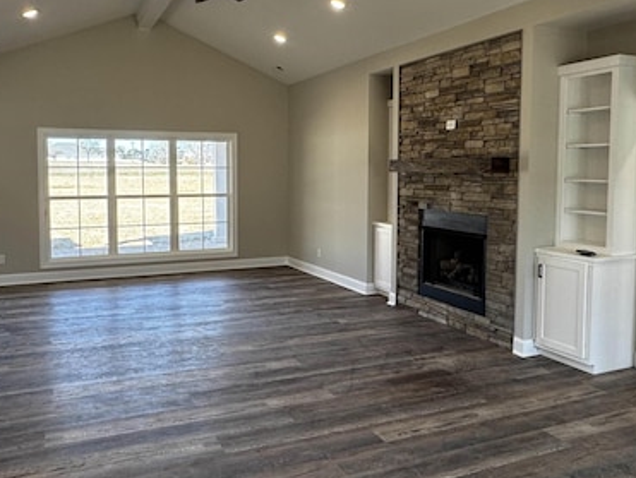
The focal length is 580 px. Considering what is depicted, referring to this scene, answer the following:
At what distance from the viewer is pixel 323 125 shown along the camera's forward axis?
8092 mm

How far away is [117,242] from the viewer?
330 inches

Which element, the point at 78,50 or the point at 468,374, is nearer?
the point at 468,374

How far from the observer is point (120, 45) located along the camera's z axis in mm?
7971

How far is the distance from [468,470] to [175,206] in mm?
6574

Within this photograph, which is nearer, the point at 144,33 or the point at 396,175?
the point at 396,175

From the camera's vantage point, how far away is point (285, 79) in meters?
8.84

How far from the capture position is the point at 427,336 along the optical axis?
5.50 metres

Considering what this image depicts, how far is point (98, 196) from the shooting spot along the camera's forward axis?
8.20 m

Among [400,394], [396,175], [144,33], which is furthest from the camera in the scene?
[144,33]

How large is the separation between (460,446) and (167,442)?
165 cm

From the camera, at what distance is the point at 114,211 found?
8315 mm

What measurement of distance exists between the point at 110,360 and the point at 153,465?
5.97ft

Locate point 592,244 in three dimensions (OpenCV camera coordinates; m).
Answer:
(2.29, 0.03, 4.94)

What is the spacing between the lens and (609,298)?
14.9 feet

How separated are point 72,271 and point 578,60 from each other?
677cm

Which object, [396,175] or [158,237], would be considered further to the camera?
[158,237]

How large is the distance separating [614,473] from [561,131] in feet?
9.13

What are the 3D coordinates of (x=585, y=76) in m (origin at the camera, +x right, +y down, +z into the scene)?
(2.18, -1.34, 4.73)

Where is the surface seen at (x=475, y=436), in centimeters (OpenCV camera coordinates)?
(91, 114, 347)

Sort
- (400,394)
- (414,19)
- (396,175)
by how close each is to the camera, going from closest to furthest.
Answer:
(400,394) → (414,19) → (396,175)

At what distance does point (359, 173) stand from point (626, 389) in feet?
13.0

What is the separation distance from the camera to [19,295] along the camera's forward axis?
7.08 meters
